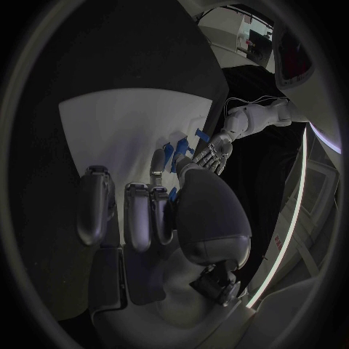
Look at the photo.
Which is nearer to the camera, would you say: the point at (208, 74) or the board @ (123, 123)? the board @ (123, 123)
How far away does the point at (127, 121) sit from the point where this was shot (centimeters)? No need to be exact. 9 cm
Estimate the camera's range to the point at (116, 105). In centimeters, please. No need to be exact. 7 cm
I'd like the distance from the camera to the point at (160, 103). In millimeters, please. 114 mm
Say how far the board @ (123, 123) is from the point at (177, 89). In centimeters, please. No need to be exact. 9 cm
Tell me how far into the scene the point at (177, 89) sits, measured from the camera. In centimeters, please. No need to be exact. 13 cm
